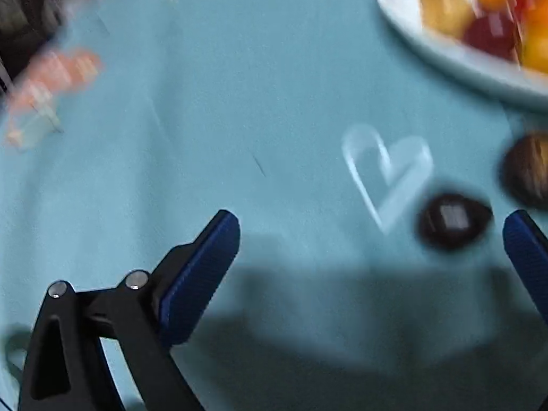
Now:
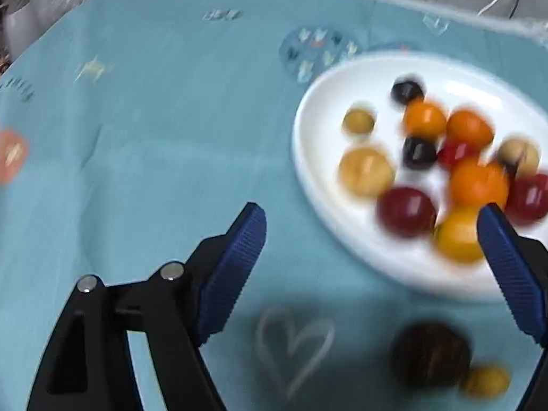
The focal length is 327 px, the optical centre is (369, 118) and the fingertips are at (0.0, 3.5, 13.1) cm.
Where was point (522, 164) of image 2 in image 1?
out of view
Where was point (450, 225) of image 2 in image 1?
[534, 45]
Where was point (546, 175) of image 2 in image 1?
out of view
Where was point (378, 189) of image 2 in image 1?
[461, 24]
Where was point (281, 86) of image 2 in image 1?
out of view
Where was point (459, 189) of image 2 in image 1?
[536, 21]
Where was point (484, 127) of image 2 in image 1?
out of view
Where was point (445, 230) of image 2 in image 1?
[531, 49]
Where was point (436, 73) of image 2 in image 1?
out of view
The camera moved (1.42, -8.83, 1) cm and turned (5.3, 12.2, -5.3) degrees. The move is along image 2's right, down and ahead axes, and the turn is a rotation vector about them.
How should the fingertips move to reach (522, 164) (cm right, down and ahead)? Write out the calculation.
In image 1: out of view, so can't triangulate
Estimated depth ≈ 25.6 cm
Right of the camera ≈ 13.0 cm
Down from the camera ≈ 3.9 cm
From the fingertips = (right, down, depth) - fingertips = (13.0, 3.9, 25.6) - (0.0, 3.5, 13.1) = (13.0, 0.4, 12.5) cm
Is that point where the fingertips would close? no
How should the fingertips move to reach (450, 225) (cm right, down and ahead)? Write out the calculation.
In image 1: (534, 45)
Lens distortion: too large to triangulate
Estimated depth ≈ 18.3 cm
Right of the camera ≈ 4.8 cm
Down from the camera ≈ 6.4 cm
From the fingertips = (right, down, depth) - fingertips = (4.8, 6.4, 18.3) - (0.0, 3.5, 13.1) = (4.8, 2.9, 5.2) cm
Is that point where the fingertips would close? no
